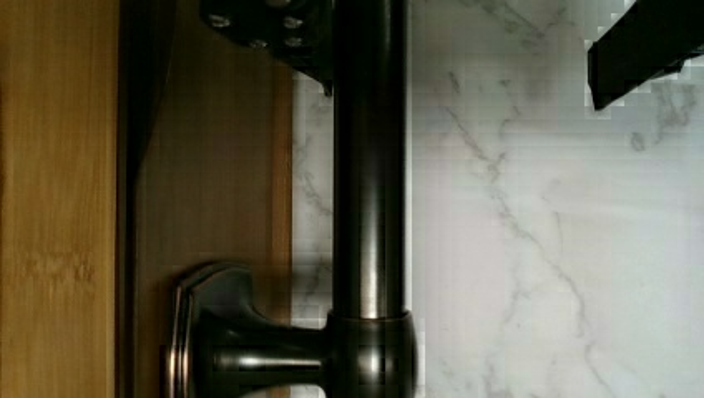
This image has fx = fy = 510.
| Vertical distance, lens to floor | 227 millimeters |
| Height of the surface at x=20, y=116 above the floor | 132 millimeters |
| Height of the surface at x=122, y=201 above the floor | 124 millimeters |
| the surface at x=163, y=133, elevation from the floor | 107 millimeters |
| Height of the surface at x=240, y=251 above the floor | 56 millimeters |
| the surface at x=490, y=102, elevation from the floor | 0 millimeters |
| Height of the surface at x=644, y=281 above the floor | 0 millimeters |
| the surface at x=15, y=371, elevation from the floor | 132 millimeters |
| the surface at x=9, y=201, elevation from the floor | 133 millimeters |
